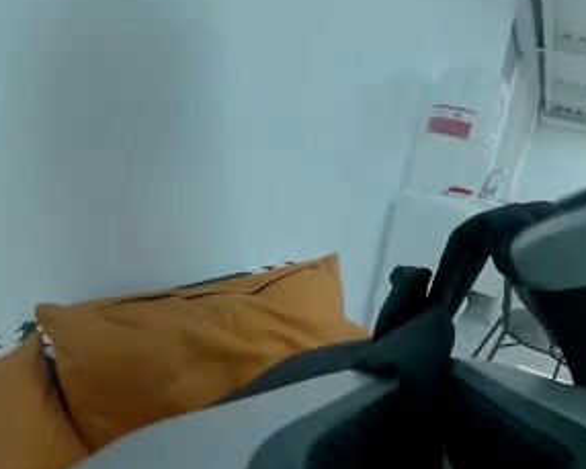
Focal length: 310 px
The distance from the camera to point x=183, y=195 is sixty centimetres.
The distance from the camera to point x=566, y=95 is three hundred fifty-nine centimetres.
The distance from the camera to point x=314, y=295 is sixty-four centimetres.
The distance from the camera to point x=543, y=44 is two hundred fifty-two centimetres.
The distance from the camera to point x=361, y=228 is one hundred seven centimetres.
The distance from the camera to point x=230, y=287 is sixty-one centimetres.
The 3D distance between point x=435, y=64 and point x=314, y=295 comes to one hundred six centimetres.
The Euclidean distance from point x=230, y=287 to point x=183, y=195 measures nineteen centimetres.
